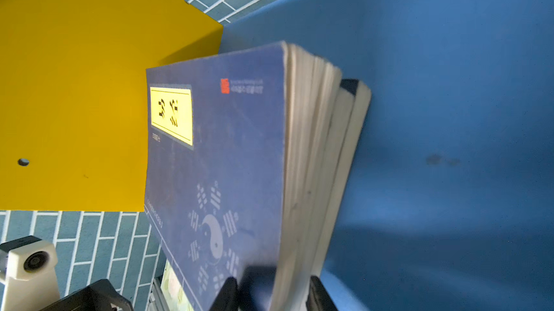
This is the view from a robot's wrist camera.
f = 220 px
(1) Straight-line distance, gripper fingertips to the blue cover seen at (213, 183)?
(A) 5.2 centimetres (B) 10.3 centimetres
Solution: A
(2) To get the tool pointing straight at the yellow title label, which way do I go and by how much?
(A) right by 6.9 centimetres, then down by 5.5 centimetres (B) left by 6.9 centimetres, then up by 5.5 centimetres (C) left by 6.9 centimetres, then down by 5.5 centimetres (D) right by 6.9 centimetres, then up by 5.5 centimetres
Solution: B
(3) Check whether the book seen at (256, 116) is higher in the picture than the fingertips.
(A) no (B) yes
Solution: B
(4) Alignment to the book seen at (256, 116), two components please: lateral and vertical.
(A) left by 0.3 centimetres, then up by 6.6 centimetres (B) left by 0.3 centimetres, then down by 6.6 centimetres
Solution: A
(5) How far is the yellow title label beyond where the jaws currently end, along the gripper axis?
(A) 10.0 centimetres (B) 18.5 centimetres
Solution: A
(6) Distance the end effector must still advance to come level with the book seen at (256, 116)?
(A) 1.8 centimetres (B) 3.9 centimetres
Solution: A
